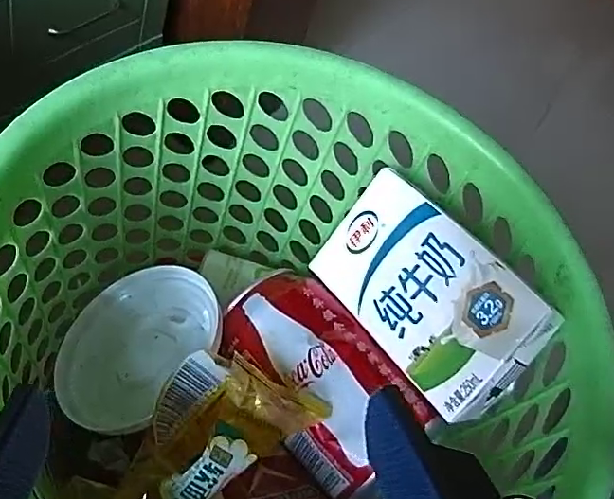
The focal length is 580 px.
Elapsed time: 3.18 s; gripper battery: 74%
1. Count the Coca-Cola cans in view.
There is one Coca-Cola can.
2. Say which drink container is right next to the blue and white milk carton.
The red can is next to the milk carton.
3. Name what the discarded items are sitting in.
A green plastic basket with holes
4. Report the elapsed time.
3.18 s
5. The yellow crinkled wrapper near column 203, row 448 is how far from the camera?
In this image, the depth of the yellow crinkled wrapper near column 203, row 448 is roughly 19.3 centimetres.
6. For this image, determine the depth of the point at column 278, row 383.
In camera coordinates, the point at column 278, row 383 has a depth of 25.5 centimetres.
7. i need the depth for the red Coca-Cola can near column 297, row 363
In camera coordinates, the red Coca-Cola can near column 297, row 363 has a depth of 25.4 centimetres.
8. Find the distance between the white plastic lid near column 127, row 344 and the camera.
The range from the camera to the white plastic lid near column 127, row 344 is 28.8 centimetres.
